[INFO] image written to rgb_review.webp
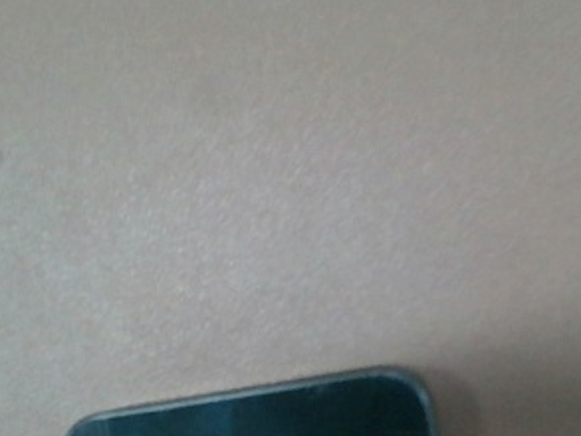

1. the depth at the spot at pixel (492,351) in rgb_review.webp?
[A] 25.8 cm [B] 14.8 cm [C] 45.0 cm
[B] 14.8 cm
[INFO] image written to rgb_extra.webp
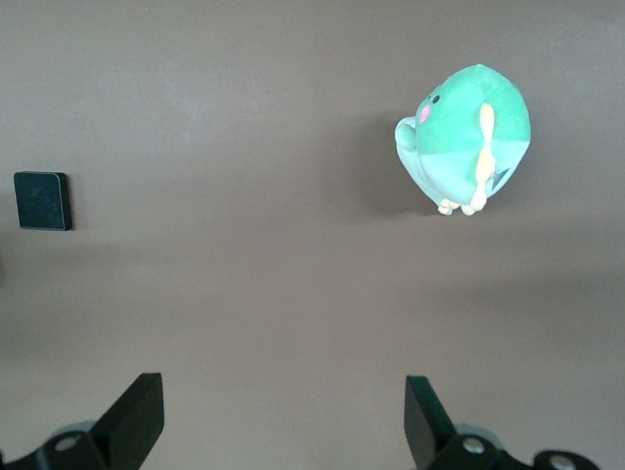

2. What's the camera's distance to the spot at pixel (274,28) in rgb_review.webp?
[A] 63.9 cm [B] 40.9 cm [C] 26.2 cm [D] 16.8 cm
[D] 16.8 cm
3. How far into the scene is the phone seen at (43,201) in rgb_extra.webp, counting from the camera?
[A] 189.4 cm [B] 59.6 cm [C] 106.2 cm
[B] 59.6 cm
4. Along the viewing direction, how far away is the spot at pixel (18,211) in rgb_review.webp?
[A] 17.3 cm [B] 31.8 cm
[A] 17.3 cm
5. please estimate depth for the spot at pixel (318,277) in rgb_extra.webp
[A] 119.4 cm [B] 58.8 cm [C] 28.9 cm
[B] 58.8 cm
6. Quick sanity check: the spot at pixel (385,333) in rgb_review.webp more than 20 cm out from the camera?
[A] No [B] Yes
[A] No
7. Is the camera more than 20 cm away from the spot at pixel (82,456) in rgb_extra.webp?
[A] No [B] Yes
[A] No
